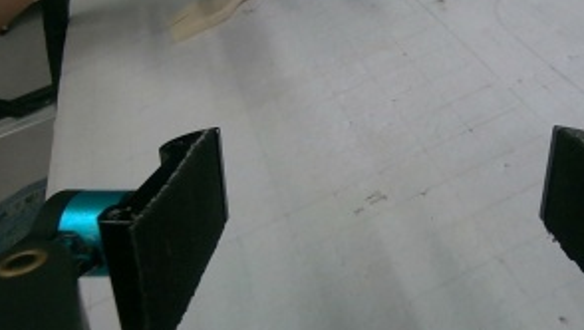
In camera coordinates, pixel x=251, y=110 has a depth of 25.0 centimeters.
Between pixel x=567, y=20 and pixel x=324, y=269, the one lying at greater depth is pixel x=567, y=20.
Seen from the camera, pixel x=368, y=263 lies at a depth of 17.5 centimeters.
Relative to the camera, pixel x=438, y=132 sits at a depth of 20.1 centimeters.
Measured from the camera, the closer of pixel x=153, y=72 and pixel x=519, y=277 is pixel x=519, y=277.
